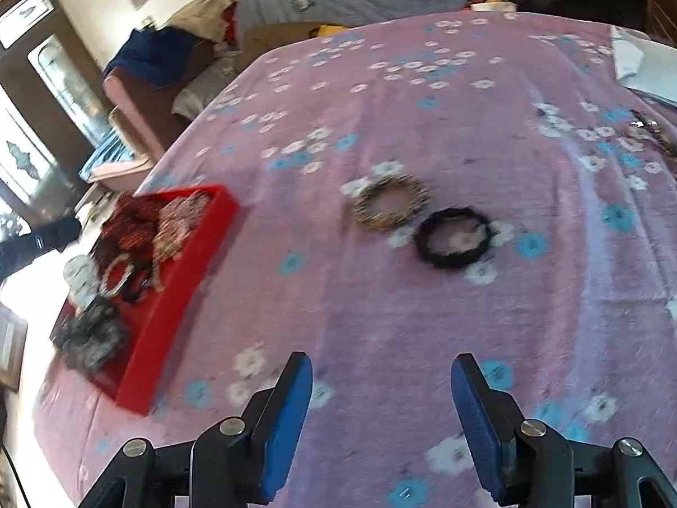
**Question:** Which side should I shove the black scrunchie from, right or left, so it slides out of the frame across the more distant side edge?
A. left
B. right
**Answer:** B.

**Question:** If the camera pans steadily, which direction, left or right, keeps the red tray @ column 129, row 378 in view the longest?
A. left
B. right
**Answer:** A.

